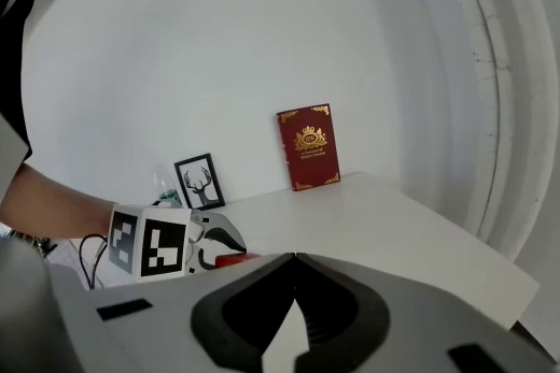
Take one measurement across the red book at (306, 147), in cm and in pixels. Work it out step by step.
Physical span ≈ 17.2 cm
Opposite edges: (286, 152), (335, 142)
Span in pixels = sqrt((335 - 286)^2 + (152 - 142)^2) = 50 px
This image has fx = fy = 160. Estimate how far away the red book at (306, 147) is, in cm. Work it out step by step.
Distance from the camera = focal length * physical span / span in pixels = 160 * 17.2 / 50 = 55.0 cm
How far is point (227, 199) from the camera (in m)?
0.59
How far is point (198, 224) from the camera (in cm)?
17.4
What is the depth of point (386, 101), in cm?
57.0
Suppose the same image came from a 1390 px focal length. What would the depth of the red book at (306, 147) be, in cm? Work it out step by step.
Distance from the camera = focal length * physical span / span in pixels = 1390 * 17.2 / 50 = 478.2 cm
